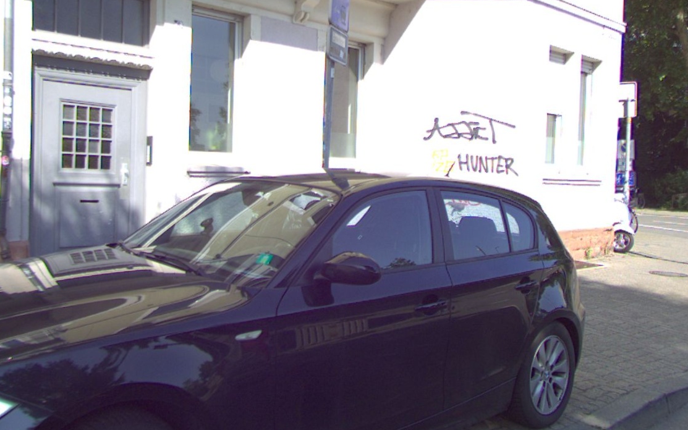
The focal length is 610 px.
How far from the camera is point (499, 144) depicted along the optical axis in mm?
9881

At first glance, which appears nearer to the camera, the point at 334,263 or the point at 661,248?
the point at 334,263

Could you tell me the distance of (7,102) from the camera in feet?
19.5

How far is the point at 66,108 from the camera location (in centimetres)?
681

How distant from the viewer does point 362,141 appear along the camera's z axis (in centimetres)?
1035

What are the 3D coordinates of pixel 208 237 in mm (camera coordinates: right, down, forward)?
(-809, 128, 3568)

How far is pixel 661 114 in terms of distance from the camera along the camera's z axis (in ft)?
127

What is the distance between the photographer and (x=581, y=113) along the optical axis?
1111 centimetres

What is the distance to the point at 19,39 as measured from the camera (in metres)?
6.10

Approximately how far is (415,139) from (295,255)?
20.2 ft

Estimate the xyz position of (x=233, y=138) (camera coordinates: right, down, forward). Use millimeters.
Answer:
(-1558, -1029, 8450)

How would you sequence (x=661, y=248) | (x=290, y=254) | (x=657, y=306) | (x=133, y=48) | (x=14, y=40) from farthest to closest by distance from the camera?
(x=661, y=248) > (x=657, y=306) > (x=133, y=48) > (x=14, y=40) > (x=290, y=254)

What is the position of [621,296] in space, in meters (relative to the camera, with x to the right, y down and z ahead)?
(3.44, 0.98, 8.26)

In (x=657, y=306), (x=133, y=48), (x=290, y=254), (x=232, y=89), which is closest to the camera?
(x=290, y=254)

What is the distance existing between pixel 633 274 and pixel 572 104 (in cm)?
303

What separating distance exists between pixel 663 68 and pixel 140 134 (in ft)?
108

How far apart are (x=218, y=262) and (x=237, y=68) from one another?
5.11 metres

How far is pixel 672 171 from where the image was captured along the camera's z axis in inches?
1423

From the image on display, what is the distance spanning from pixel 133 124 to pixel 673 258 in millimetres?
10205

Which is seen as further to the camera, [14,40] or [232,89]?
[232,89]

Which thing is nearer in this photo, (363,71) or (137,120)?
(137,120)

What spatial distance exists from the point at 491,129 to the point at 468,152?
0.49m

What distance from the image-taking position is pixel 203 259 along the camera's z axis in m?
3.75
